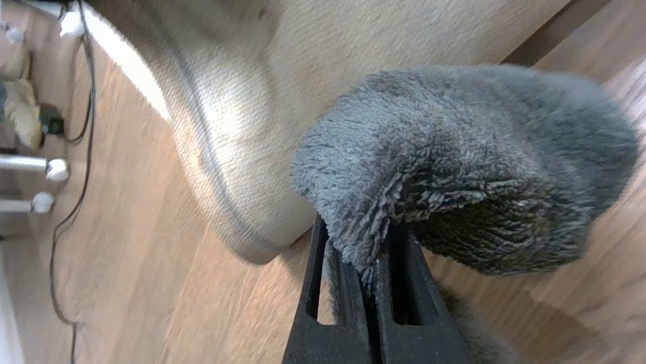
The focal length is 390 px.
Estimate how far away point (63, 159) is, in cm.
98.6
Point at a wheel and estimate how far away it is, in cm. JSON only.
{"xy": [56, 165], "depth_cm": 95.3}
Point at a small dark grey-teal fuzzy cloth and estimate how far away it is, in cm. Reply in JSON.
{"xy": [480, 153], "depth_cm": 11.1}
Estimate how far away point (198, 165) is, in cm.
28.8
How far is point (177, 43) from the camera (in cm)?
26.0
